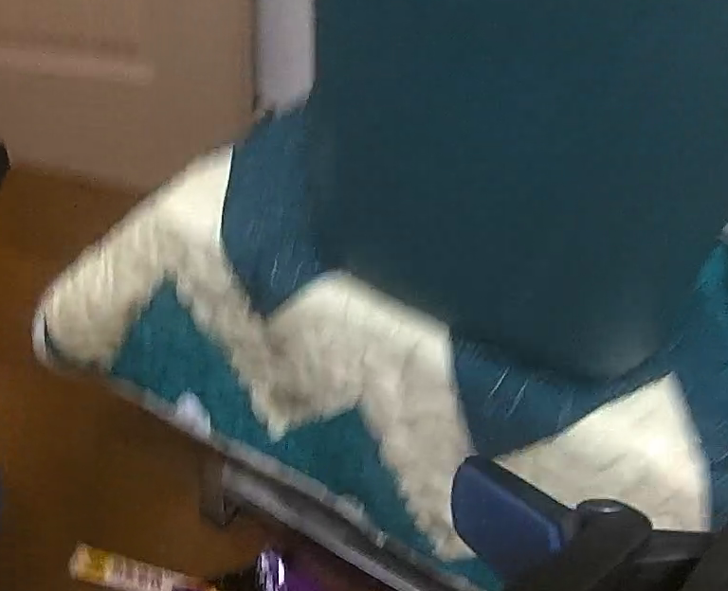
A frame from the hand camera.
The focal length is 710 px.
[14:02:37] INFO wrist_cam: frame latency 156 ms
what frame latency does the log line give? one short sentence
the frame latency is 156 ms.
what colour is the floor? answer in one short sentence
the floor is brown.
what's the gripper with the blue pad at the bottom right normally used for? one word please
grasping
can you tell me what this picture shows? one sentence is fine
it's a blurry view of a big teal and cream zigzag-patterned piece of fabric-covered furniture on a brown floor, with some colourful packaging below it and part of a gripper in the corner.
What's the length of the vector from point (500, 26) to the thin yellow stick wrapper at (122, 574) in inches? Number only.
23.1
